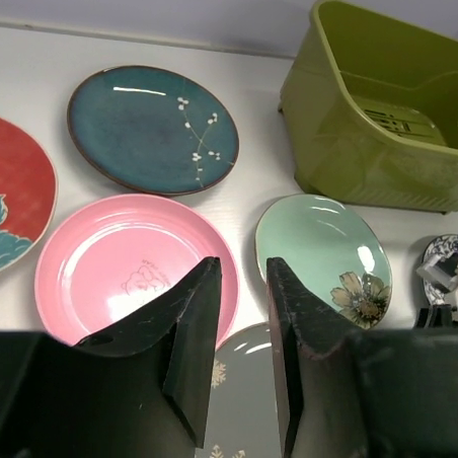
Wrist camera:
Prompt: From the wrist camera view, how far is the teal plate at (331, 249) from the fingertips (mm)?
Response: 402 mm.

